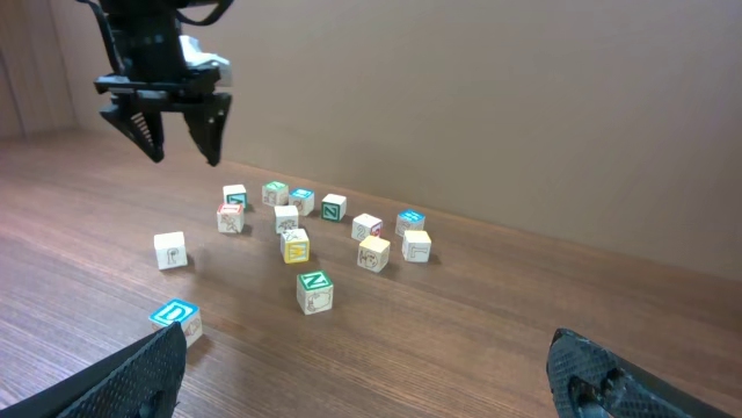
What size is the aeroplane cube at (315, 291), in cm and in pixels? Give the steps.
Physical span ≈ 4.1 cm
Endpoints: (315, 272), (315, 312)
Span in pixels = 312 - 272 = 40 px
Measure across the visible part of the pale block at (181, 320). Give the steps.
Physical span ≈ 4.2 cm
Endpoints: (158, 309), (202, 331)
Span in pixels = sqrt((202 - 158)^2 + (331 - 309)^2) = 49 px
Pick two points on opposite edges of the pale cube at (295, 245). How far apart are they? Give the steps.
Physical span ≈ 3.9 cm
Endpoints: (295, 229), (295, 261)
Span in pixels = 261 - 229 = 32 px
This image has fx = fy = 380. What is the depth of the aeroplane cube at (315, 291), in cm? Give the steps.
Distance = focal length * physical span / span in pixels = 380 * 4.1 / 40 = 38.9 cm
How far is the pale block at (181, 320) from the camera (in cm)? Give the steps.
Distance = focal length * physical span / span in pixels = 380 * 4.2 / 49 = 32.6 cm
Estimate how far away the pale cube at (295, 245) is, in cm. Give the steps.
Distance = focal length * physical span / span in pixels = 380 * 3.9 / 32 = 46.3 cm
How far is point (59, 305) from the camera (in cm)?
35.8
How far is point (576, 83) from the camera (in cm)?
50.3
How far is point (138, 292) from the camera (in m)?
0.387
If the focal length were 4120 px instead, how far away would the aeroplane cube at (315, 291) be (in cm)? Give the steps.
Distance = focal length * physical span / span in pixels = 4120 * 4.1 / 40 = 422.3 cm
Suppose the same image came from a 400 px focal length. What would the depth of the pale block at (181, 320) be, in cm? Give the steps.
Distance = focal length * physical span / span in pixels = 400 * 4.2 / 49 = 34.3 cm
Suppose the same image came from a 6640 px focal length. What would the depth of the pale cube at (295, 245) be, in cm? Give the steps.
Distance = focal length * physical span / span in pixels = 6640 * 3.9 / 32 = 809.2 cm
